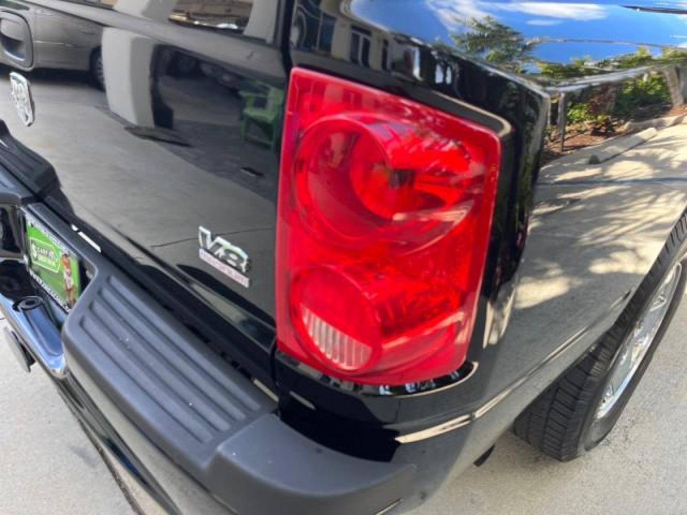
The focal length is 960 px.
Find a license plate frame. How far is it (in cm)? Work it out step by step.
Pixel: (52, 263)
Edge pixels: (25, 212), (73, 305)
Apparent size = √((73 − 25)² + (305 − 212)²) = 105 px
Physical size ≈ 21.4 cm
Distance = focal length × physical size / apparent size = 960 × 21.4 / 105 = 195.7 cm
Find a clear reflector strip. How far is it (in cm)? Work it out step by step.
Pixel: (335, 343)
Edge pixels: (301, 312), (364, 364)
Apparent size = √((364 − 301)² + (364 − 312)²) = 82 px
Physical size ≈ 11.5 cm
Distance = focal length × physical size / apparent size = 960 × 11.5 / 82 = 134.6 cm
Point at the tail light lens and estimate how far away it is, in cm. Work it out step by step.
Pixel: (380, 231)
Edge pixels: (369, 88), (386, 382)
Apparent size = √((386 − 369)² + (382 − 88)²) = 294 px
Physical size ≈ 39.5 cm
Distance = focal length × physical size / apparent size = 960 × 39.5 / 294 = 129.0 cm
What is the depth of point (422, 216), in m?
1.255
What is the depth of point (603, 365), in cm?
200.4
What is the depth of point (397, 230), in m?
1.261
